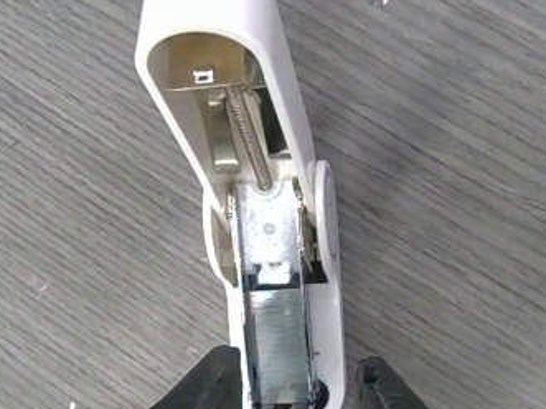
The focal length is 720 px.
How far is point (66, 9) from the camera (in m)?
0.185
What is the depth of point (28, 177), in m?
0.188
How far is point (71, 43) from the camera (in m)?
0.185
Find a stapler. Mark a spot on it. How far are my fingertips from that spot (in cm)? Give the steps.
Where the fingertips would meet: at (294, 372), depth ≈ 14.9 cm
Stapler: at (215, 66), depth ≈ 11.6 cm
Forward = object depth − fingertip depth = 11.6 − 14.9 = -3.3 cm
Right of the fingertips ≈ -1.2 cm
Down from the fingertips ≈ -5.3 cm
Distance = √(forward² + right² + down²) = √((-3.3)² + (-1.2)² + (-5.3)²) = 6.4 cm
